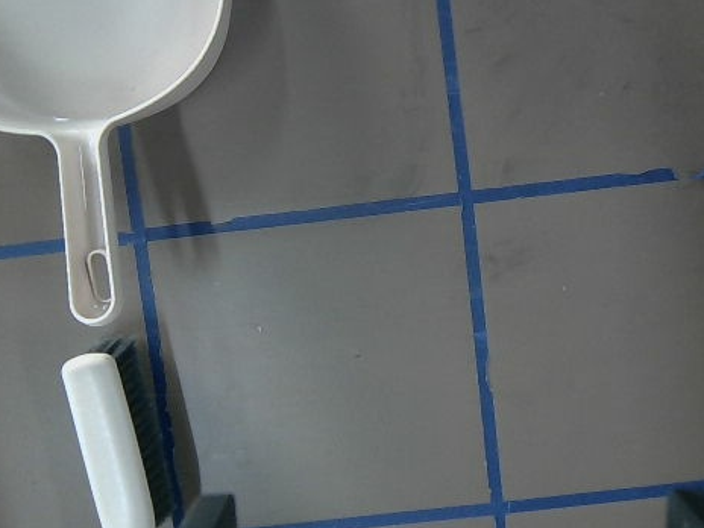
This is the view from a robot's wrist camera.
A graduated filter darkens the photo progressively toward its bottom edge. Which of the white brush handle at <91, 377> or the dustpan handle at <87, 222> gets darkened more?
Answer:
the white brush handle
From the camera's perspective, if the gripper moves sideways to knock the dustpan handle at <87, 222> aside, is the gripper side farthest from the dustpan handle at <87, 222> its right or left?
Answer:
right
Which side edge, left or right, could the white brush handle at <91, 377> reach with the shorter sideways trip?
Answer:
left
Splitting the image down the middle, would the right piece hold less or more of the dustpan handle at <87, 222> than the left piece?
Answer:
less
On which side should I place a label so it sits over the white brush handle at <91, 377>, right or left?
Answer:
left
